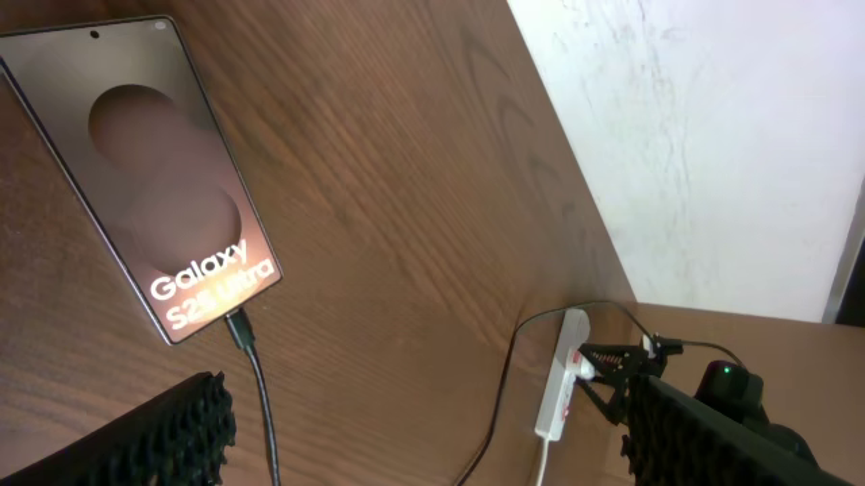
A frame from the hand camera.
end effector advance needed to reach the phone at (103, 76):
15.0 cm
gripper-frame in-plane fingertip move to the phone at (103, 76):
Left: 15.8 cm, up: 5.3 cm
